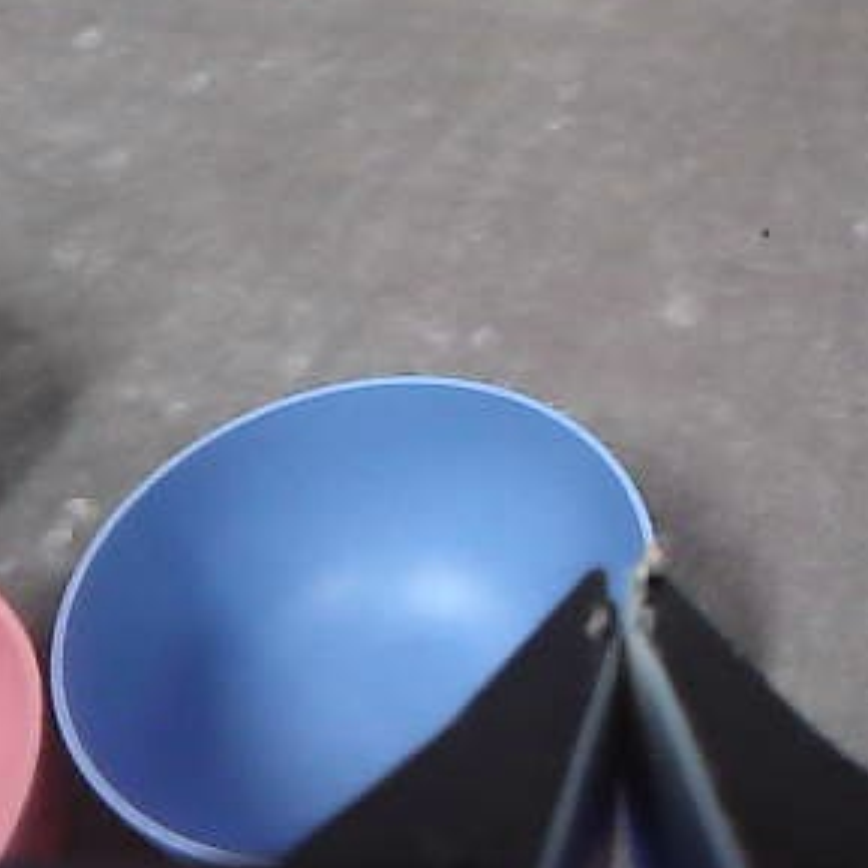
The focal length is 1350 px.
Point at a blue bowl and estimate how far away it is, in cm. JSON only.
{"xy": [310, 587], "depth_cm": 40.3}
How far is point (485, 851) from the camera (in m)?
0.080
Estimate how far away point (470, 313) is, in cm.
51.5
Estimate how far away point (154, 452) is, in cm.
47.3
